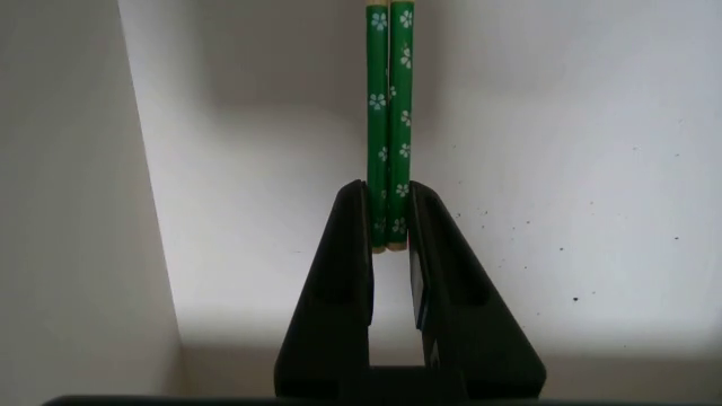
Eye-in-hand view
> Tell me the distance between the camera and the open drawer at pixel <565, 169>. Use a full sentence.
The open drawer at pixel <565, 169> sits 16.2 cm from the camera.
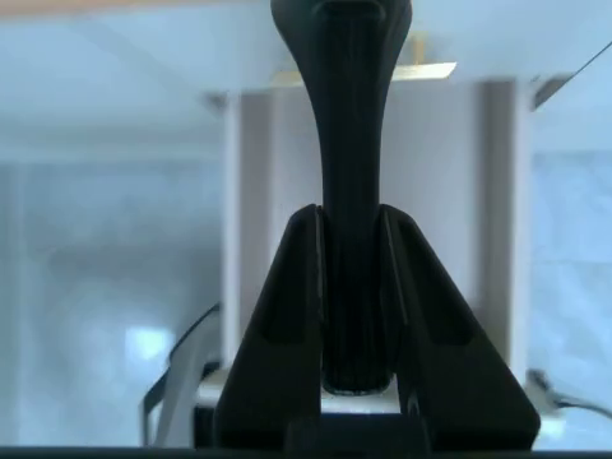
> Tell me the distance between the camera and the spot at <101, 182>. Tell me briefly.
The spot at <101, 182> sits 108.4 cm from the camera.
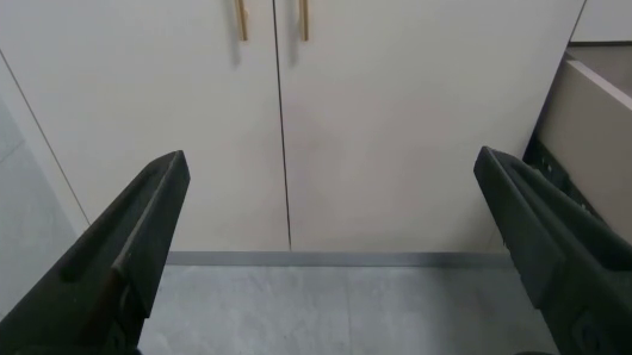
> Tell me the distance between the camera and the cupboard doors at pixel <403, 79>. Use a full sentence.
The cupboard doors at pixel <403, 79> sit 53.7 cm from the camera.
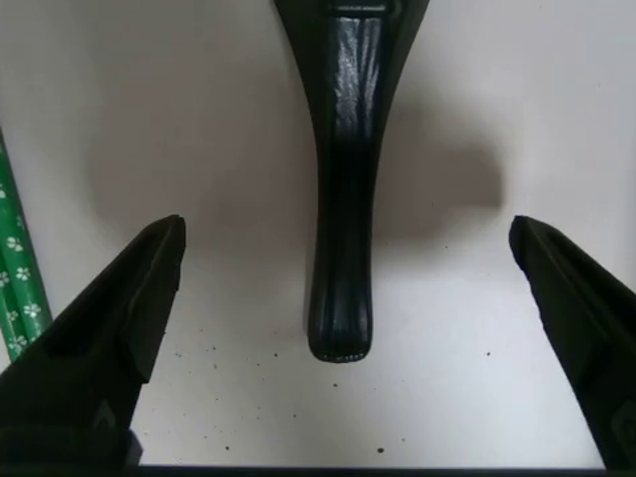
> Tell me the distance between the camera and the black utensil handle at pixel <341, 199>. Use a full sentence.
The black utensil handle at pixel <341, 199> sits 12.0 cm from the camera.
